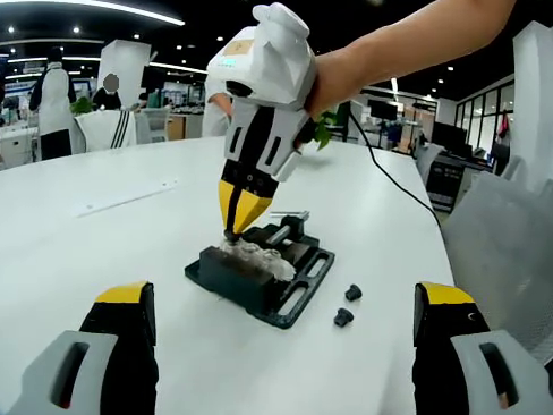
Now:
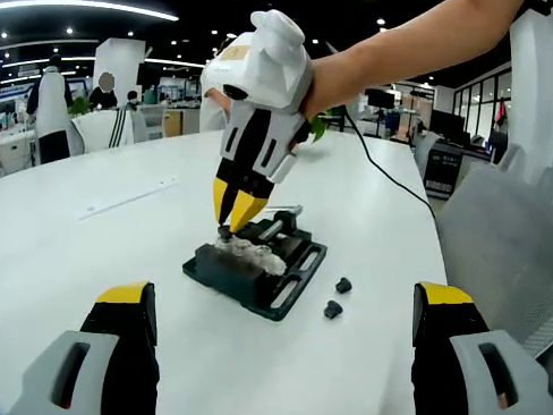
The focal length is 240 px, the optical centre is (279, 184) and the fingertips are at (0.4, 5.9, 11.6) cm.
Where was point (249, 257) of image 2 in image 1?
[257, 262]
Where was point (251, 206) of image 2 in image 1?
[255, 206]
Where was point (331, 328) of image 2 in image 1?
[340, 335]
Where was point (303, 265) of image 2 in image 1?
[310, 272]
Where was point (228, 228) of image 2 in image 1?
[233, 230]
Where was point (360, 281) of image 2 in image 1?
[368, 288]
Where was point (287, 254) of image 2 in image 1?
[295, 260]
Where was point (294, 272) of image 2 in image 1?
[301, 279]
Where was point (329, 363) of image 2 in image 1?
[338, 372]
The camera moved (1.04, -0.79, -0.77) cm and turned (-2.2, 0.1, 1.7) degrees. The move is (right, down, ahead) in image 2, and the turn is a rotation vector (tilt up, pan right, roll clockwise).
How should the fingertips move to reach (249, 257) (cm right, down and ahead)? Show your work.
Same point in image 1: (257, 262)
Lens distortion: small
Corrected for the turn = (257, 262) rotated by (2.2, -0.1, -1.7) degrees = (259, 253)
Parallax in x = 259 - 249 = 10 px
Pixels from centre = 259 - 279 = -20 px
Depth = (focal length * move right - pixels from centre * move ahead) / parallax = (240 * 1.04 - (-20) * (-0.77)) / 10 = (249.6 - 15.4) / 10 = 234.2 / 10 = 23.4 cm
Right of the camera ≈ -3.1 cm
Down from the camera ≈ 7.5 cm
Offset = (right, down, depth) - fingertips = (-3.1, 7.5, 23.4) - (0.4, 5.9, 11.6) = (-3.5, 1.6, 11.8) cm
Between the fingers? no
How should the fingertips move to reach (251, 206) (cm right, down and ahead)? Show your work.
Same point in image 1: (255, 206)
Lens distortion: small
Corrected for the turn = (255, 206) rotated by (2.2, -0.1, -1.7) degrees = (255, 197)
Parallax in y = 197 - 206 = -9 px, too small to triangulate
Depth by eye ≈ 22.3 cm
Right of the camera = (x - centre x) * depth / focal length = (251 - 279) * 22.3 / 240 = -2.6 cm
Down from the camera = (y - centre y) * depth / focal length = (206 - 184) * 22.3 / 240 = 2.0 cm
Offset = (right, down, depth) - fingertips = (-2.6, 2.0, 22.3) - (0.4, 5.9, 11.6) = (-3.0, -3.9, 10.7) cm
Between the fingers? no
